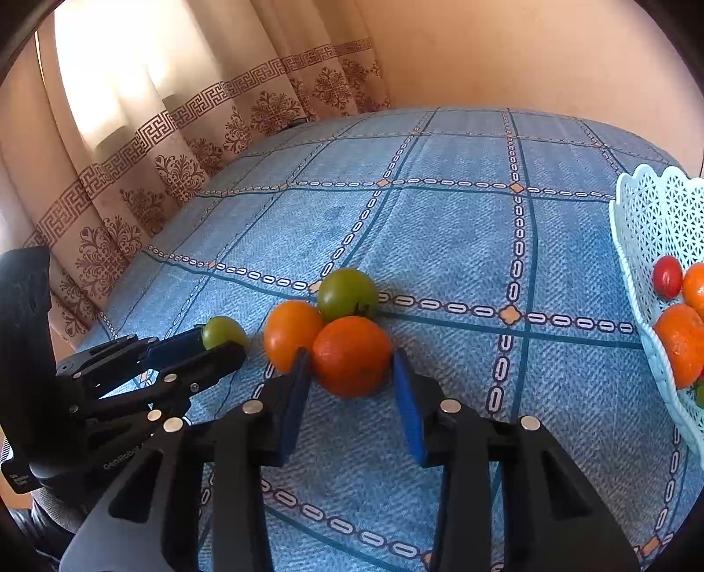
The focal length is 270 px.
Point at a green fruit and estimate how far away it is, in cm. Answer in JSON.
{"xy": [348, 292], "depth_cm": 14.3}
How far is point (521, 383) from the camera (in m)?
0.106
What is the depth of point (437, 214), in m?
0.200
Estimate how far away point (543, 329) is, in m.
0.116
